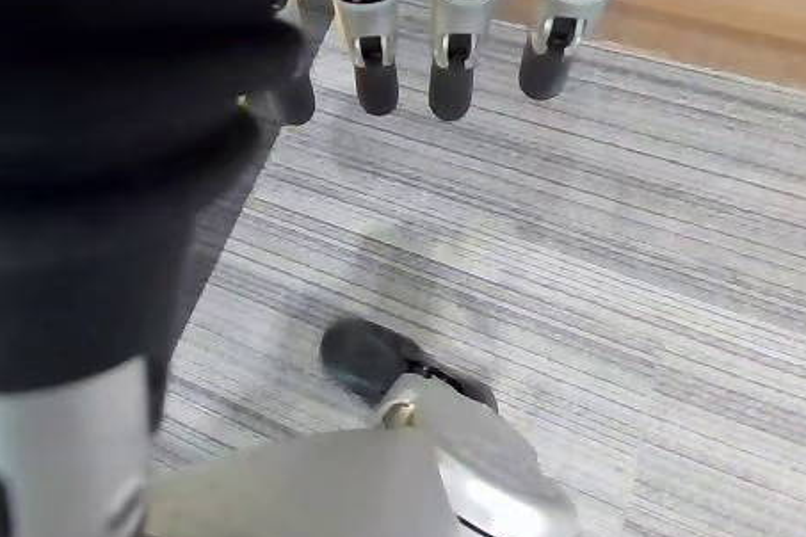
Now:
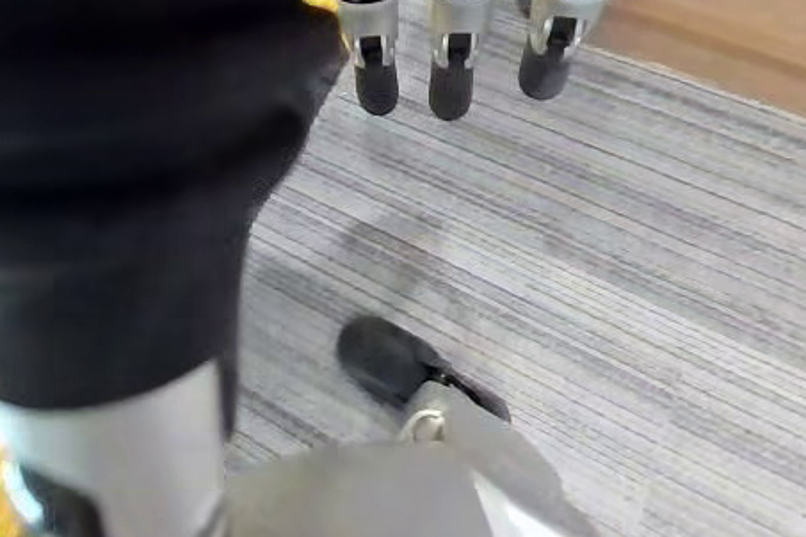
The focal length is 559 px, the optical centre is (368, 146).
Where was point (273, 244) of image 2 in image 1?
[249, 258]
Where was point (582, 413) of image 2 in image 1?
[567, 390]
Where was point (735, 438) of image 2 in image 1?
[718, 399]
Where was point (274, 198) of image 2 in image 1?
[245, 211]
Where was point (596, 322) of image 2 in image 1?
[573, 300]
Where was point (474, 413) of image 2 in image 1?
[449, 398]
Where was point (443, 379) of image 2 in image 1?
[425, 371]
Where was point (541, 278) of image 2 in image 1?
[516, 262]
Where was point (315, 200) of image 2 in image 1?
[288, 209]
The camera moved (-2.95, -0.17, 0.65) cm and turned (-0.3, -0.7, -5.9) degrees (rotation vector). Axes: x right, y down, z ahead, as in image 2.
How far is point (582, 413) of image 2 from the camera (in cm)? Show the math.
Match in image 1: (567, 390)
Lens distortion: small
Without the rotation = (567, 390) rotated by (0.3, 0.7, 5.9) degrees = (548, 407)
Shift in x = 548 - 582 = -34 px
Pixels from centre = 548 - 368 = 180 px
Depth = (focal length × move right - pixels from centre × move ahead) / shift = (559 × (-2.95) - 180 × 0.65) / (-34) = (-1649.05 - 117) / (-34) = -1766.05 / (-34) = 51.9 cm
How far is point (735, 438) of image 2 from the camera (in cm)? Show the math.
Match in image 1: (718, 399)
Lens distortion: small
Without the rotation = (718, 399) rotated by (0.3, 0.7, 5.9) degrees = (699, 432)
Shift in x = 699 - 735 = -36 px
Pixels from centre = 699 - 368 = 331 px
Depth = (focal length × move right - pixels from centre × move ahead) / shift = (559 × (-2.95) - 331 × 0.65) / (-36) = (-1649.05 - 215.15) / (-36) = -1864.2 / (-36) = 51.8 cm
